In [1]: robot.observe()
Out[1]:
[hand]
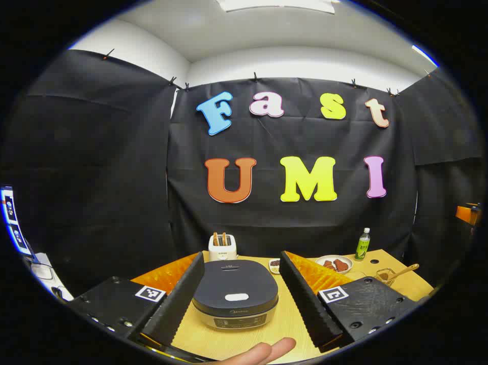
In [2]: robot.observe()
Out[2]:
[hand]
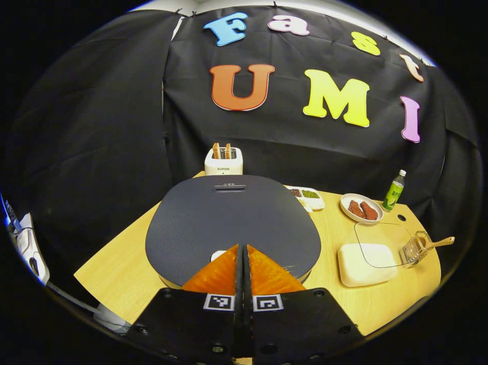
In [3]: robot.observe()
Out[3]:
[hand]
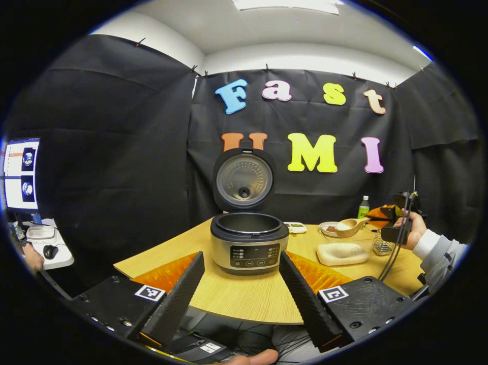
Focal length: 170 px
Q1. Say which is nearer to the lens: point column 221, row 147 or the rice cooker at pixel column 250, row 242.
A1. rice cooker at pixel column 250, row 242

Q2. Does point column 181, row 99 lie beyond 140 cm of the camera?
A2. No

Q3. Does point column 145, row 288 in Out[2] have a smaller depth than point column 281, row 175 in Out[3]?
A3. Yes

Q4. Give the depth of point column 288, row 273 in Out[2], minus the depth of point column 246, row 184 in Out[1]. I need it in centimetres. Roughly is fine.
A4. -89

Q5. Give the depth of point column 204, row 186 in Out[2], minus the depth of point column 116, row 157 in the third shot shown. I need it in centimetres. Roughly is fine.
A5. -45

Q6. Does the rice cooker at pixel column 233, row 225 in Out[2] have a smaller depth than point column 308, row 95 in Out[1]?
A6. Yes

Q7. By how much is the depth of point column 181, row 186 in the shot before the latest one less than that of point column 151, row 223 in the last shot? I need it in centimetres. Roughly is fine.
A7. 68

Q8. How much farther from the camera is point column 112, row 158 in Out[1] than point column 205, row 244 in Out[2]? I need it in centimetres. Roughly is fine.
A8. 51

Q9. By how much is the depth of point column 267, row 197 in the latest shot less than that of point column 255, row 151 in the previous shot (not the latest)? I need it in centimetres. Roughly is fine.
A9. 22

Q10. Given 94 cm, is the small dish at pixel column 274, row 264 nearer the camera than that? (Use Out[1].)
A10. Yes

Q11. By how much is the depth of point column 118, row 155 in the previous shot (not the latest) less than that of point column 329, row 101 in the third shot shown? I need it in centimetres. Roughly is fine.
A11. 36

